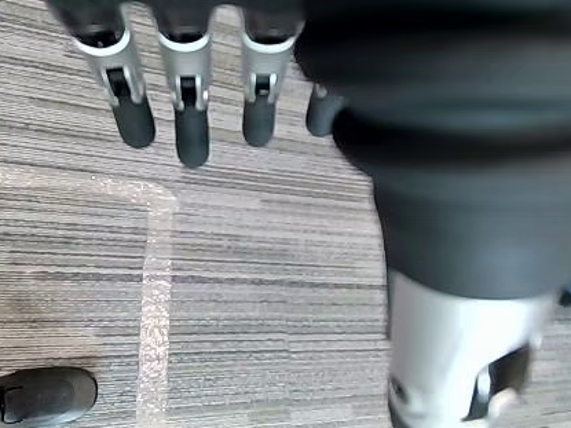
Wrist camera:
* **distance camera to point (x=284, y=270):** 25.1 in
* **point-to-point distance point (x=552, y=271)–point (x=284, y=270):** 22.7 in
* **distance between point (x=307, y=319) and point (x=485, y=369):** 22.5 in
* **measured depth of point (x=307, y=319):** 25.2 in
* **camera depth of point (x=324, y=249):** 26.7 in
